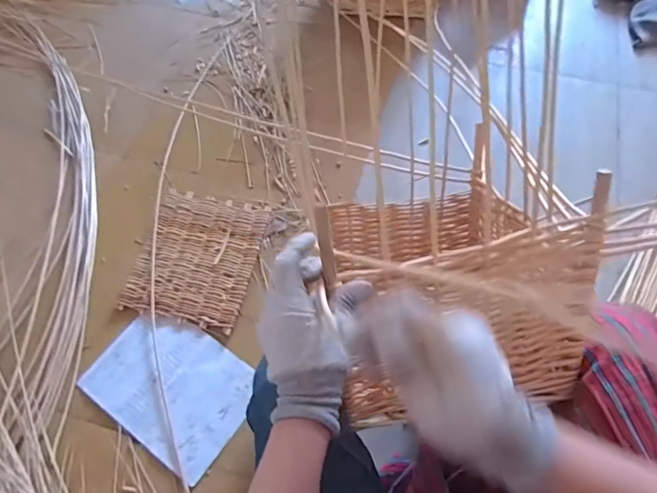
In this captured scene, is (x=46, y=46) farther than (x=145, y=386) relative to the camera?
Yes

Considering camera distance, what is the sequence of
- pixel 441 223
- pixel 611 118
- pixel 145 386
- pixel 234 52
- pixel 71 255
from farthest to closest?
pixel 234 52
pixel 611 118
pixel 71 255
pixel 145 386
pixel 441 223

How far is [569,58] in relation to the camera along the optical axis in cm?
129.4

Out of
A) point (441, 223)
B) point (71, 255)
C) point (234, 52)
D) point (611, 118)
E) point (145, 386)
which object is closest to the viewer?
point (441, 223)

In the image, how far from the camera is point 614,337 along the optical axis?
526 millimetres

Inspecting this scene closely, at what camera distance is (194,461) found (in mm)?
841

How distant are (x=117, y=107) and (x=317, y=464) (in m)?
1.176

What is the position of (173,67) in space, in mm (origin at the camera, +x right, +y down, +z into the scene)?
(-439, -508, 1349)

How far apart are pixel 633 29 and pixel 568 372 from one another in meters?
1.255

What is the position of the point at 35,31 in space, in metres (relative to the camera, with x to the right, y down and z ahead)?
(-0.856, -0.627, 1.391)

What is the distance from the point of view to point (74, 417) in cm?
87.4

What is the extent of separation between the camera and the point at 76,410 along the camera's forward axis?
2.897 ft

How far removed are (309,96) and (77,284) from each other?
2.389 ft

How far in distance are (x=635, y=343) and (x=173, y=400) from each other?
75.3cm

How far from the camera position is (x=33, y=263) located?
1038mm

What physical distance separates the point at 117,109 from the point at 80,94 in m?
0.108

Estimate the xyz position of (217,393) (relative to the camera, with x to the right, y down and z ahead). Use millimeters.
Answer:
(-209, 278, 900)

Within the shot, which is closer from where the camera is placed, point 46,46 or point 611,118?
point 611,118

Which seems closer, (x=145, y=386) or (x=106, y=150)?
(x=145, y=386)

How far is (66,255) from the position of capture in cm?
104.0

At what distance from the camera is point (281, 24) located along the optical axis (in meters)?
1.408

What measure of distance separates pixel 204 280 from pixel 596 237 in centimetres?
75.3

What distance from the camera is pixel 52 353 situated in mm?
936
